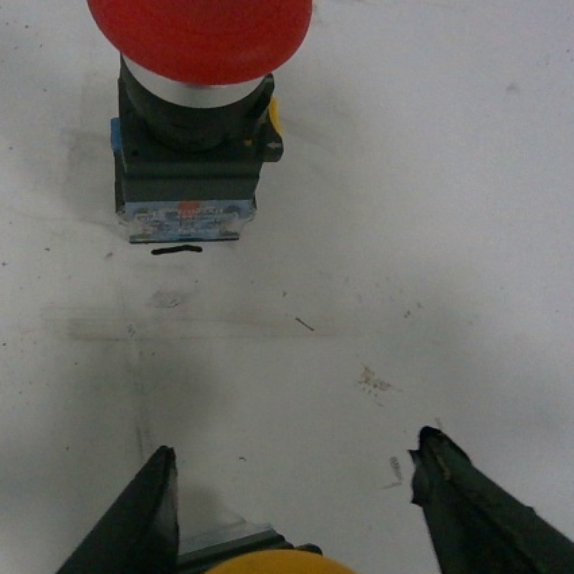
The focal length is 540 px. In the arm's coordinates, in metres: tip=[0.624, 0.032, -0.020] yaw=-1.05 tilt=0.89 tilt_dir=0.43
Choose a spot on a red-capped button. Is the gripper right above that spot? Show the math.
Red-capped button: at (193, 41)
Where the gripper would land: (236, 476)
Error right in the picture ~ -0.019 m
Error up in the picture ~ 0.062 m
Picture right, in the arm's axes = (cos(yaw), sin(yaw)) = (cos(-1.05), sin(-1.05)) = (0.498, -0.867)
Picture up, in the arm's axes = (-sin(yaw), cos(yaw)) = (0.867, 0.498)
Move = error right * picture right + error up * picture up = -0.019 * (0.498, -0.867) + 0.062 * (0.867, 0.498) = (0.044, 0.047) m
New position = tip + move = (0.624, 0.032) + (0.044, 0.047) = (0.668, 0.079) m
Distance to move = sqrt(0.044**2 + 0.047**2) = 0.064 m
Lined up (within 0.02 m)? 0.064 >= 0.02, so no
